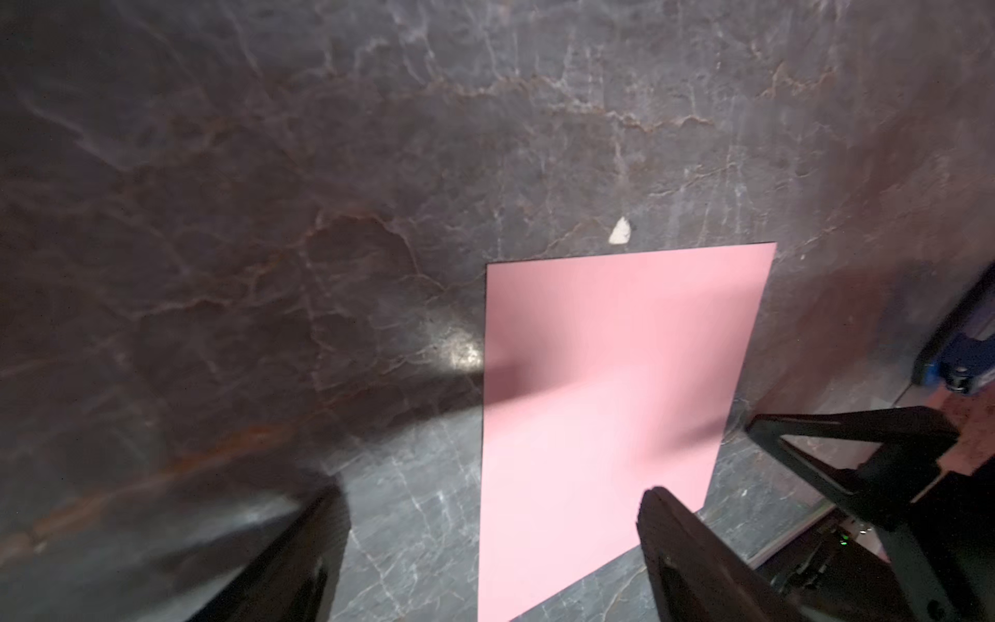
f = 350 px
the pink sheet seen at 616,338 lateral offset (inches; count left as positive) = -2
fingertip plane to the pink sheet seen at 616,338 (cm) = 5
